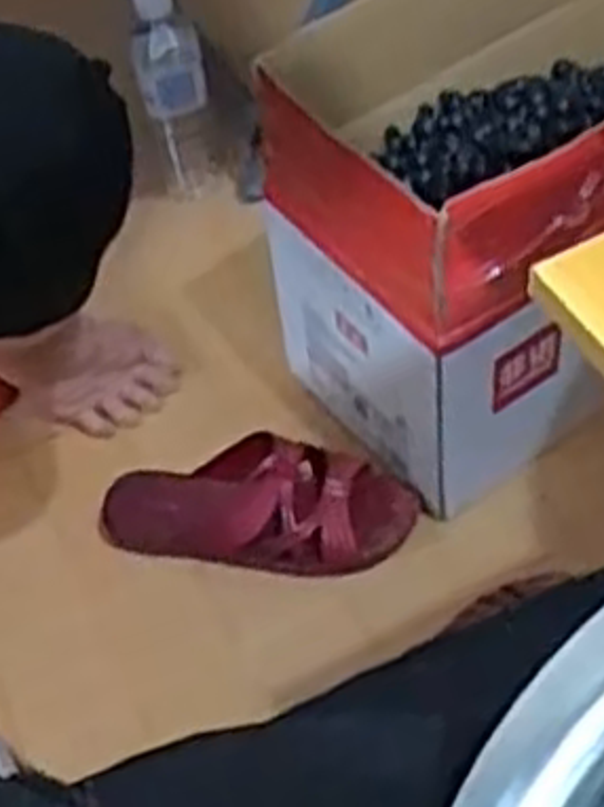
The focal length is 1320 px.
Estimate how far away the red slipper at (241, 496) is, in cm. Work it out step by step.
Edge pixels: (115, 482), (417, 523)
Actual size across the view ≈ 23.3 cm
Size in pixels = √((417 - 115)² + (523 - 482)²) = 305 px
Distance from the camera = focal length · actual size / size in pixels = 1320 · 23.3 / 305 = 100.8 cm
